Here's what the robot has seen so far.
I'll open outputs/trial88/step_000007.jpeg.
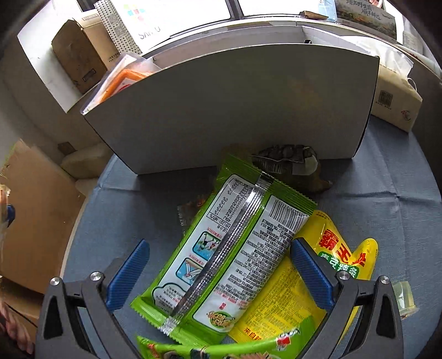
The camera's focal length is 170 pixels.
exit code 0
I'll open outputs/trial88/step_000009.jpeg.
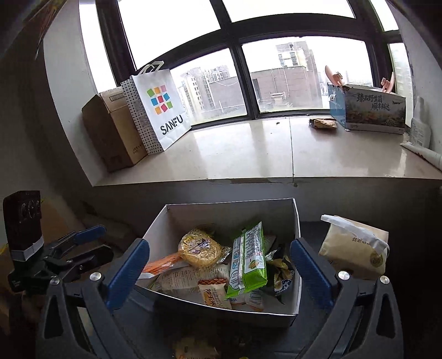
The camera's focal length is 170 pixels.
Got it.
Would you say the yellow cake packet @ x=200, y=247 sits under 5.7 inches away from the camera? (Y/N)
N

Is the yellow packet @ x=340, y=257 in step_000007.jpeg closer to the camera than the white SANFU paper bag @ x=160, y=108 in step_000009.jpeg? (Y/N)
Y

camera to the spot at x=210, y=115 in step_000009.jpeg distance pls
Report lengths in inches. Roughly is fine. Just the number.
36

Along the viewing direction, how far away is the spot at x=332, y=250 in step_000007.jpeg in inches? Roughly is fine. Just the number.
4

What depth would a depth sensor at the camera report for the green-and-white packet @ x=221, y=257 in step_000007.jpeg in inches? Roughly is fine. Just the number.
4

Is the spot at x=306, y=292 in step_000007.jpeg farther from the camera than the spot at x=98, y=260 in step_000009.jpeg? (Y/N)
N

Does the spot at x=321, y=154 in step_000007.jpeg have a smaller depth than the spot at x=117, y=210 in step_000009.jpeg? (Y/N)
Y

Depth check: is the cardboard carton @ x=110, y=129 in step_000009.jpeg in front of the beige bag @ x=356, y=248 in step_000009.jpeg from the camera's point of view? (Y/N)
N

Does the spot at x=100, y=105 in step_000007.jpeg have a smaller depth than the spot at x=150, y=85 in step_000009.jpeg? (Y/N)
Y

